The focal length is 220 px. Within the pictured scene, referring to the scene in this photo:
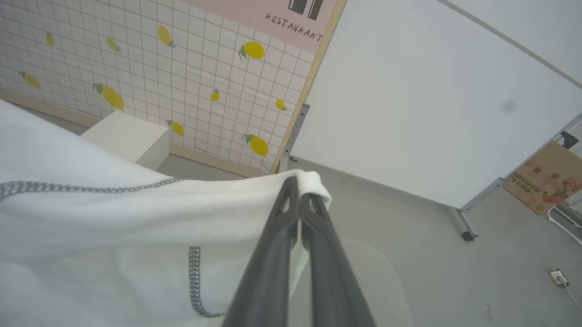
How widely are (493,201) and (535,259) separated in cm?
50.4

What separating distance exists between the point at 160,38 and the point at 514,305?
6.448ft

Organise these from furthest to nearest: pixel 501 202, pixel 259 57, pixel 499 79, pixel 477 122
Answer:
1. pixel 501 202
2. pixel 477 122
3. pixel 499 79
4. pixel 259 57

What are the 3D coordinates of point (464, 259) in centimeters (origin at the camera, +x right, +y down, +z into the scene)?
(96.0, 53.3, 120.4)

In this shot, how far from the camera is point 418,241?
118.4 centimetres

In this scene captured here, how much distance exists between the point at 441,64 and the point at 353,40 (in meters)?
0.364

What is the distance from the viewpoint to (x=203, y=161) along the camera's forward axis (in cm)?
102.8

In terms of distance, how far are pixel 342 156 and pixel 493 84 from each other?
2.307 ft

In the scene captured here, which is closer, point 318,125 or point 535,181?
point 318,125

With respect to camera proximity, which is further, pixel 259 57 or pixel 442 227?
pixel 442 227

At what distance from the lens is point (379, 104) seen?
3.242ft

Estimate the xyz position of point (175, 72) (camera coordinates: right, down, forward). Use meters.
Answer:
(-0.405, -0.318, 0.772)

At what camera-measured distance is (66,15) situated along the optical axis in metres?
0.668

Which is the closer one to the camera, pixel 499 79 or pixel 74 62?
pixel 74 62

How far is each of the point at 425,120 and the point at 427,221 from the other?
2.157ft

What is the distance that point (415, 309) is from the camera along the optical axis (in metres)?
0.889

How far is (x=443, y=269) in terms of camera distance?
1.102 m

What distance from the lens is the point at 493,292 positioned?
1098 mm

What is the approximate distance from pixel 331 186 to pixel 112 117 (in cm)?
106.5

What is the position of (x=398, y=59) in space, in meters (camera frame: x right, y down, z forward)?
(0.418, -0.405, 0.863)

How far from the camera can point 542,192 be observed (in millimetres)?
1907

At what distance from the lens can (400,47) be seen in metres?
0.833

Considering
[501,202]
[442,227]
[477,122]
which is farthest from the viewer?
[501,202]
